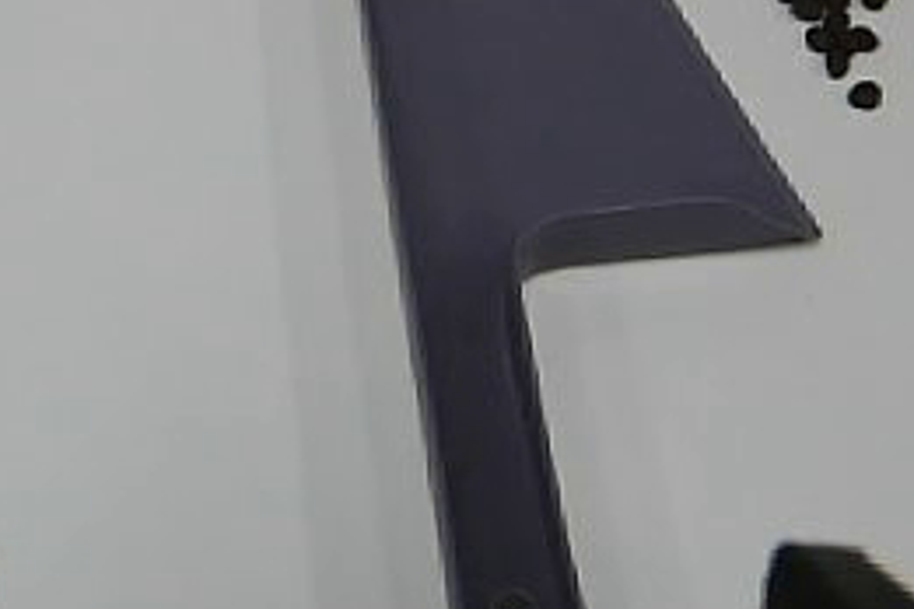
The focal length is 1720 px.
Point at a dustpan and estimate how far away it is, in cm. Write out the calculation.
Position in the image: (530, 117)
Opposite edges: (399, 280), (811, 218)
Apparent span = √((811 − 399)² + (280 − 218)²) = 417 px
Actual span ≈ 11.6 cm
Depth = focal length × actual span / apparent span = 1720 × 11.6 / 417 = 47.8 cm
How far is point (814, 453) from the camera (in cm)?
42.9
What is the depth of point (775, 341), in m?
0.451
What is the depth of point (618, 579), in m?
0.408
